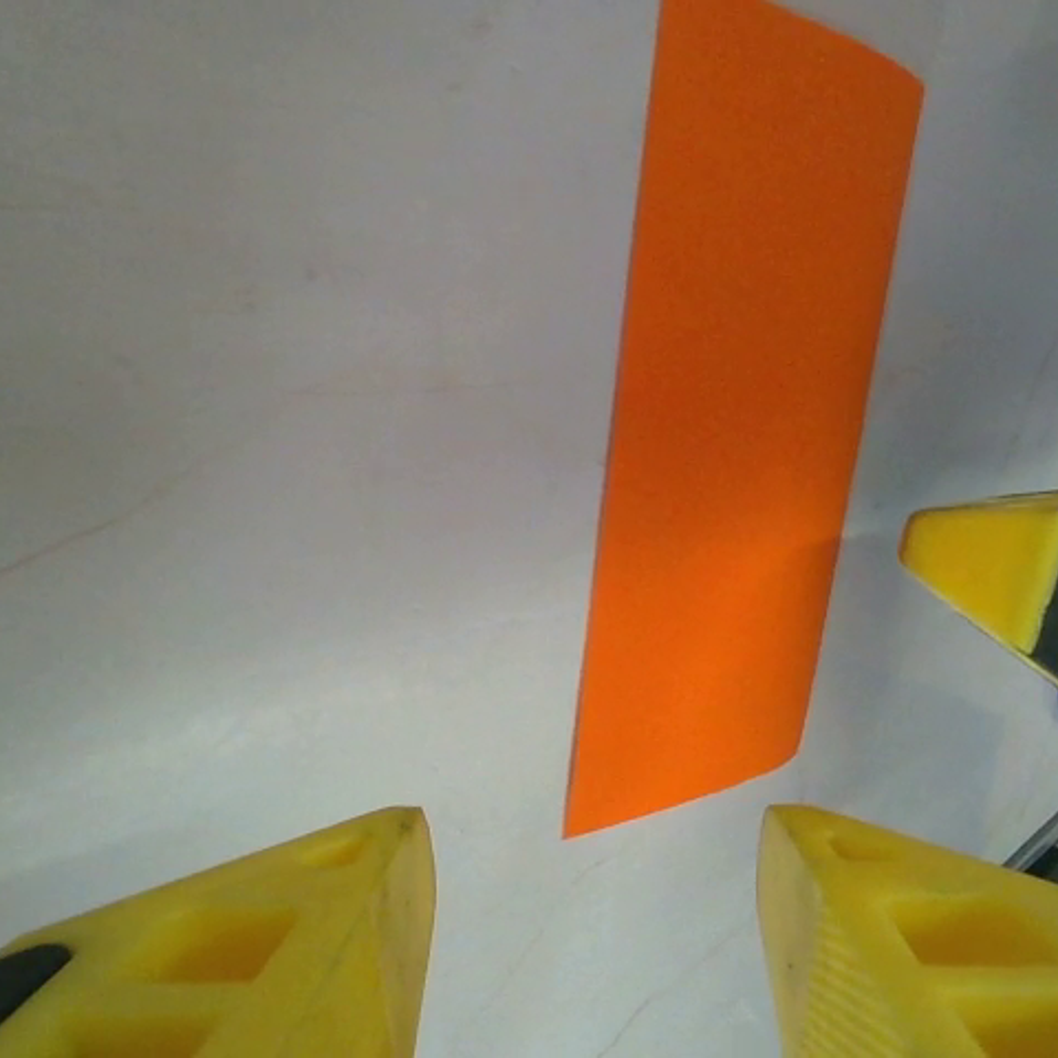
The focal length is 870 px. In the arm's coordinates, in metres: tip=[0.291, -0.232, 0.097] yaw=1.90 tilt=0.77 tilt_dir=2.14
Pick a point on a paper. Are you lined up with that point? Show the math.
Paper: pixel (735, 422)
Where the gripper would land if it went straight down: (276, 641)
Error right in the picture: about 0.122 m
Error up in the picture: about 0.024 m
Picture right, in the arm's axes = (cos(yaw), sin(yaw)) = (cos(1.90), sin(1.90)) = (-0.323, 0.946)
Picture up, in the arm's axes = (-sin(yaw), cos(yaw)) = (-0.946, -0.323)
Move = error right * picture right + error up * picture up = 0.122 * (-0.323, 0.946) + 0.024 * (-0.946, -0.323) = (-0.062, 0.108) m
Goal = tip + move = (0.291, -0.232) + (-0.062, 0.108) = (0.229, -0.124) m
Length of the move = sqrt((-0.062)^2 + 0.108^2) = 0.125 m
Lined up (within 0.02 m)? 0.125 >= 0.02, so no
